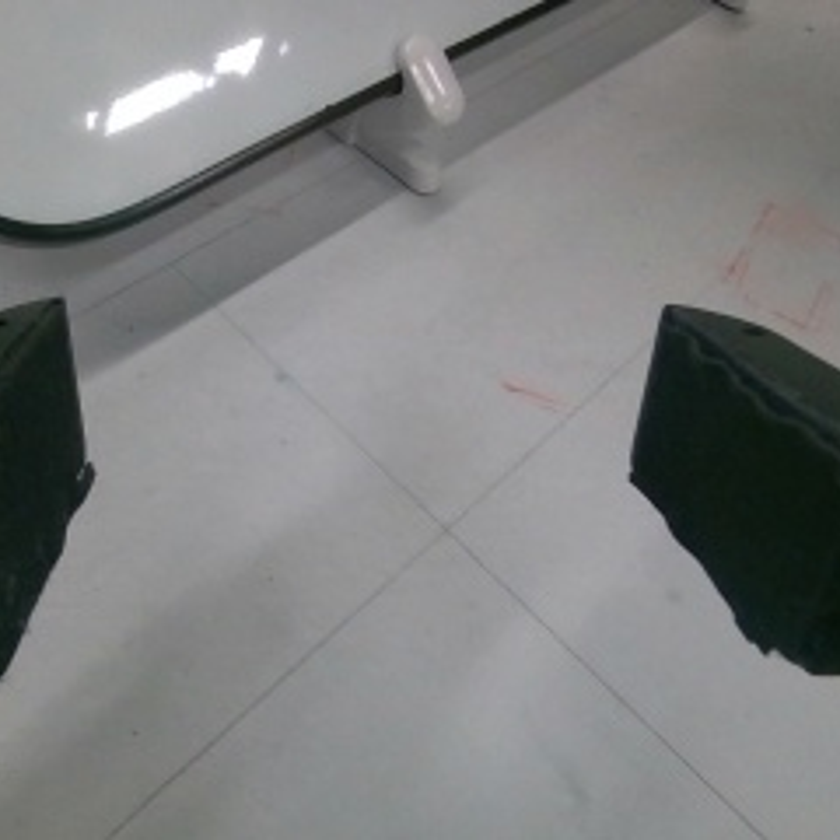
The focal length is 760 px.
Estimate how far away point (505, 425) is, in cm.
17.2
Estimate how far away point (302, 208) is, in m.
0.20
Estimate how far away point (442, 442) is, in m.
0.17
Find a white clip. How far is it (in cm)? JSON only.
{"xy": [393, 127], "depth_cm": 19.9}
